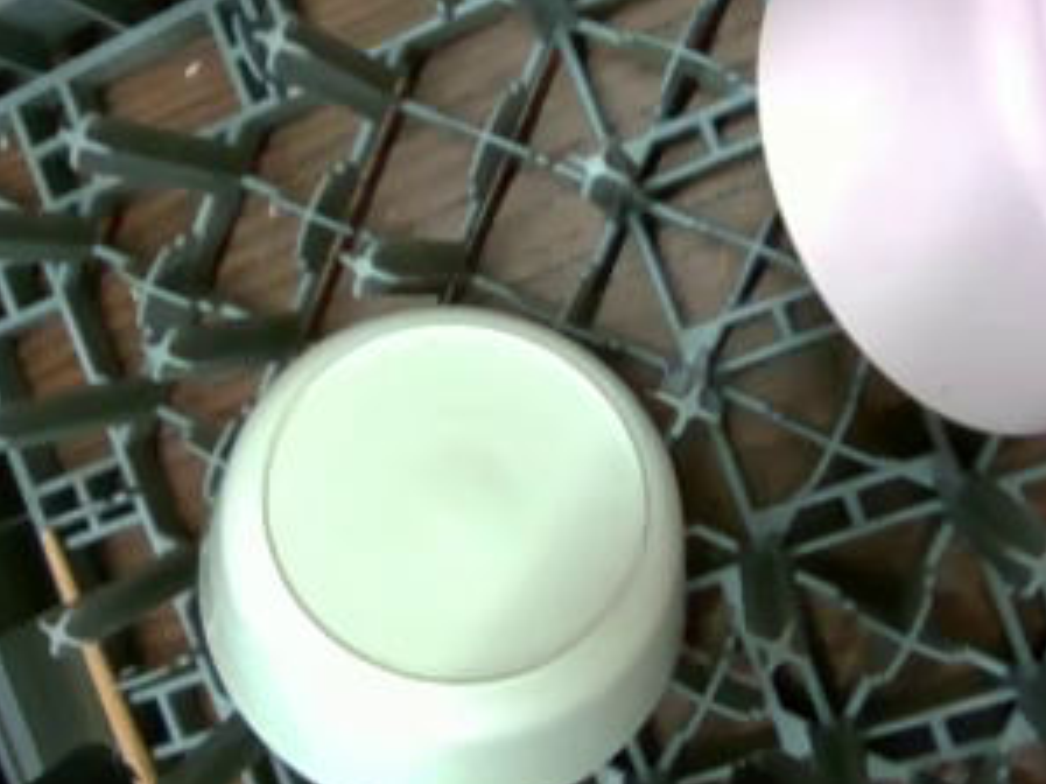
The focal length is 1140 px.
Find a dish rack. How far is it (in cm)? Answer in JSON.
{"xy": [285, 68], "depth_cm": 24.8}
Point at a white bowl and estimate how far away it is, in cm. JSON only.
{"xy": [442, 579], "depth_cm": 23.0}
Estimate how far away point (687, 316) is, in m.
0.310
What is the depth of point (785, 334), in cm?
29.6
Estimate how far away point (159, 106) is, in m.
0.350
